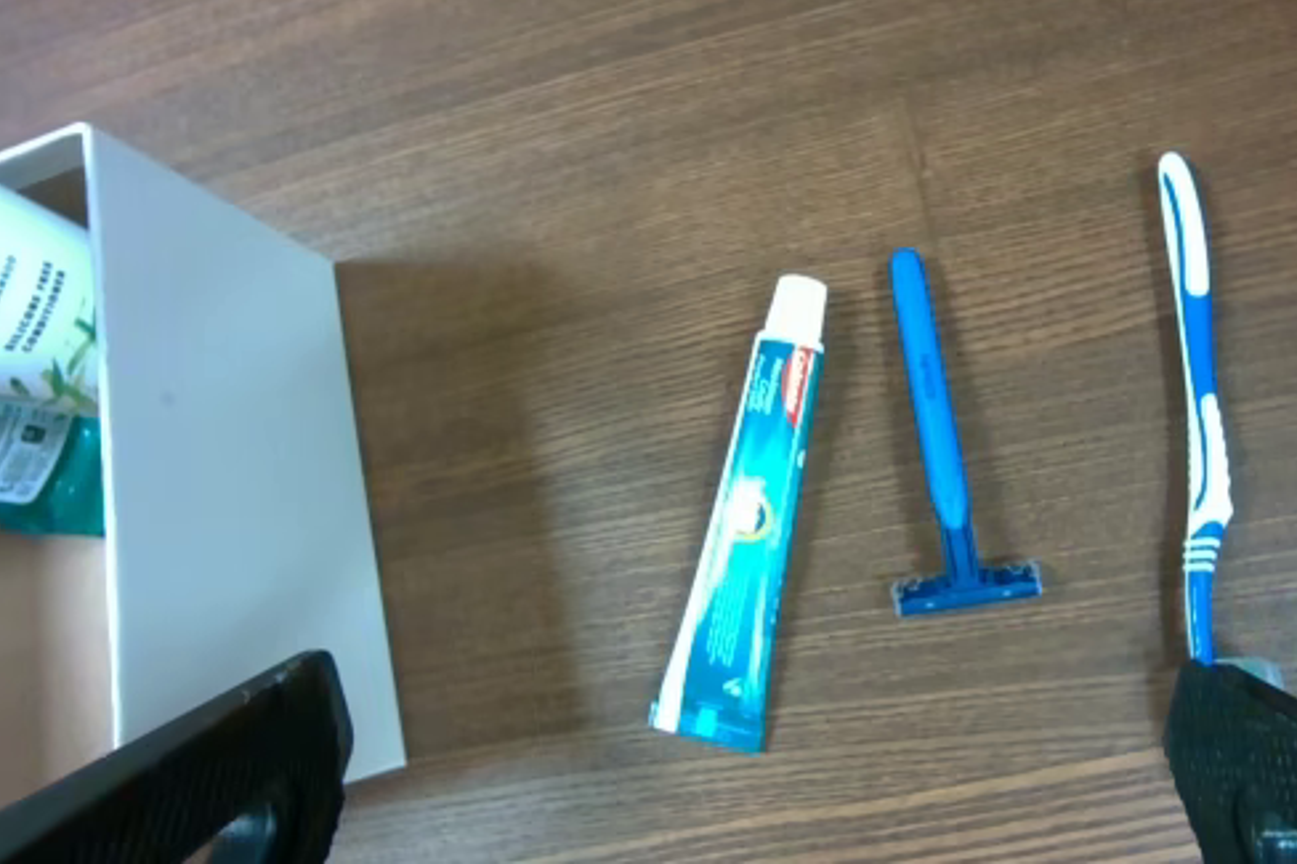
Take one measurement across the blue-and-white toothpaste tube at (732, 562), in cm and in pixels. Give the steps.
Real span ≈ 13.7 cm
Endpoints: (705, 739), (774, 292)
Span in pixels = sqrt((774 - 705)^2 + (739 - 292)^2) = 452 px
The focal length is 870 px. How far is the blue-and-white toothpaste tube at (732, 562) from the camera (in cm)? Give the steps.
Distance from the camera = focal length * real span / span in pixels = 870 * 13.7 / 452 = 26.4 cm
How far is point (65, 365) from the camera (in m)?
0.23
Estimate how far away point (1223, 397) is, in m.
0.26
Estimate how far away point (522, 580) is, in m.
0.28
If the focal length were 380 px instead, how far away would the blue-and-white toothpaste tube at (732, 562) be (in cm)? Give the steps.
Distance from the camera = focal length * real span / span in pixels = 380 * 13.7 / 452 = 11.5 cm
